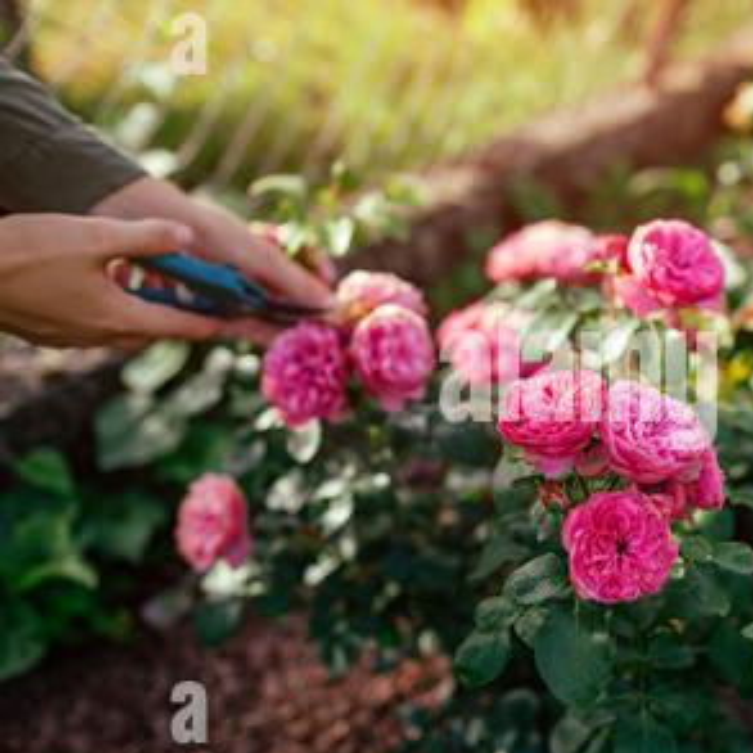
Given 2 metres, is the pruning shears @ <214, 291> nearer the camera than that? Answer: yes
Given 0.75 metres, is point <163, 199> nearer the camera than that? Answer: no
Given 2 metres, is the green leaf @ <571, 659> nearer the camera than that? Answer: yes
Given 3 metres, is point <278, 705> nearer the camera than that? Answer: yes
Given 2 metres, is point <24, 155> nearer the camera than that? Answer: yes
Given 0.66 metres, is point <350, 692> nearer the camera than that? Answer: no
